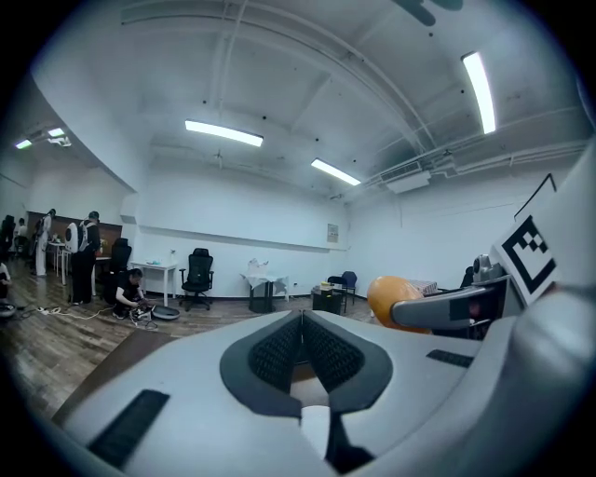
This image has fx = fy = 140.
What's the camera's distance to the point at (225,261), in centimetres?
306.9

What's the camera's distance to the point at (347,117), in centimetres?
199.6

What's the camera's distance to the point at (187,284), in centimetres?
225.7

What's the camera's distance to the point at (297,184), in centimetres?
387.3

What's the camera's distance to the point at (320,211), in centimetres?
438.4

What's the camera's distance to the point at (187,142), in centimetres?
225.3

